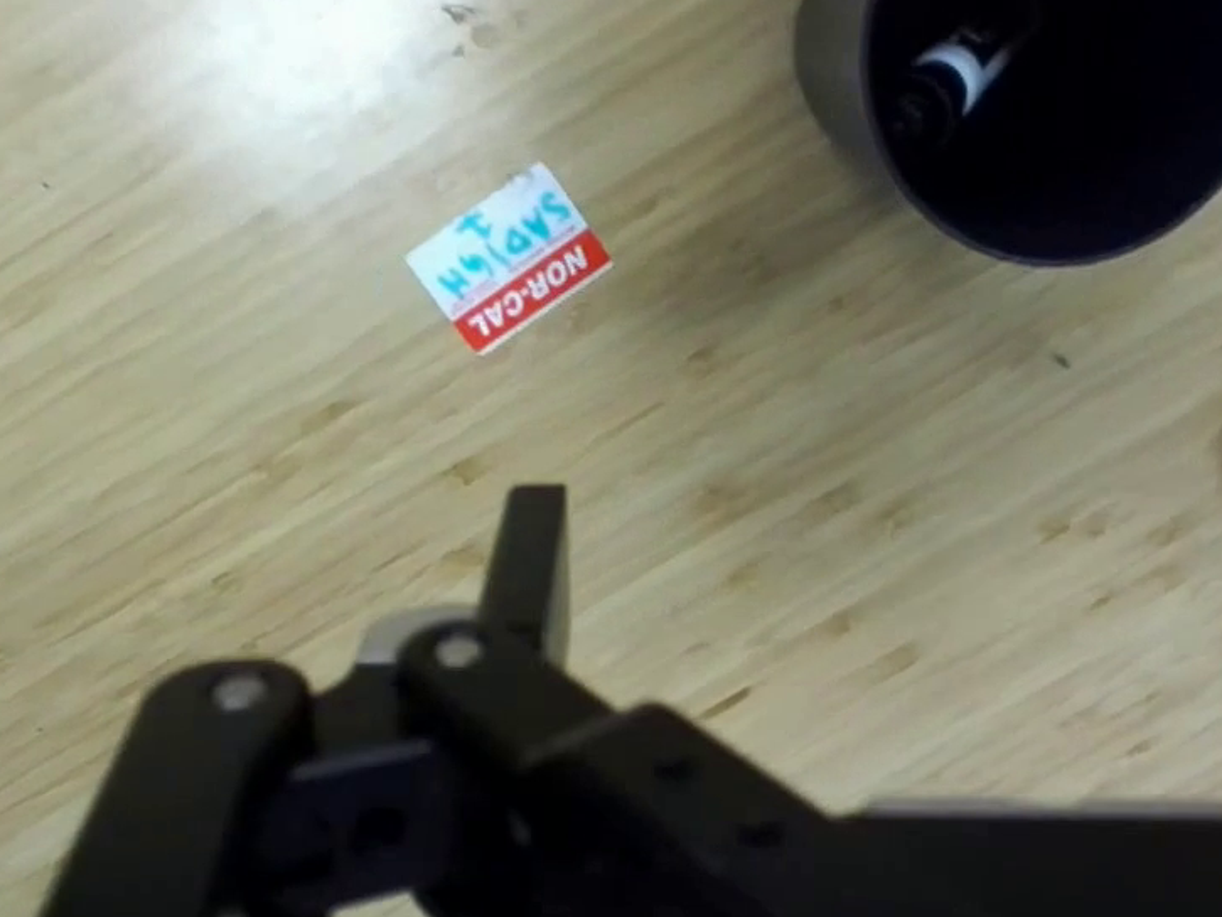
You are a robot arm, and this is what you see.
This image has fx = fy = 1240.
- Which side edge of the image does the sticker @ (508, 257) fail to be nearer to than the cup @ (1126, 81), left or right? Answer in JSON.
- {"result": "right"}
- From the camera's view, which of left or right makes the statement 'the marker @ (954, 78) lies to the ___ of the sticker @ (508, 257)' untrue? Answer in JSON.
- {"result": "left"}
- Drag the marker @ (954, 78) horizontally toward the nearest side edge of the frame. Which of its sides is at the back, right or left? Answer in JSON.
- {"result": "left"}
